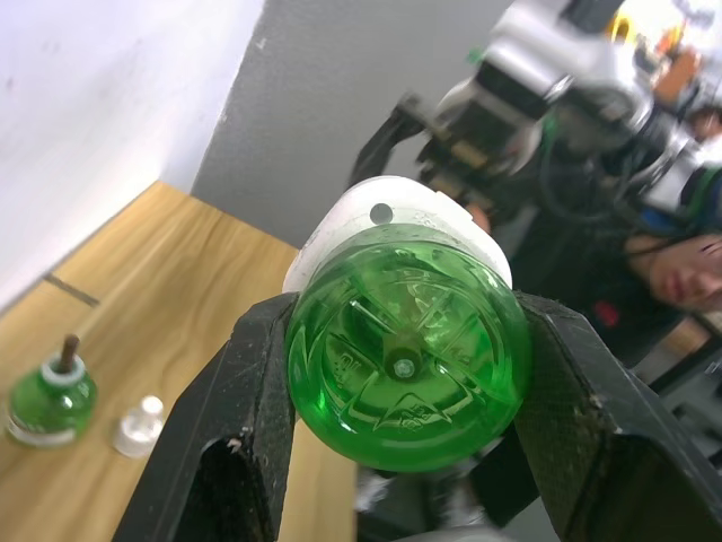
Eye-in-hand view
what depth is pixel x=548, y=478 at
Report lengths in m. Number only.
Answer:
0.071
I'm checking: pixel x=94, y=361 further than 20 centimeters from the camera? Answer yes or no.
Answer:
Yes.
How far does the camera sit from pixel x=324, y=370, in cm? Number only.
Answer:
8.2
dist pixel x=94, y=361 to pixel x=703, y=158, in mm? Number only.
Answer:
480
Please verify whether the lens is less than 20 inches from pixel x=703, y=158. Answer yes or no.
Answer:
Yes.
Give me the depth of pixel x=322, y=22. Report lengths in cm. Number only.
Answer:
66.2
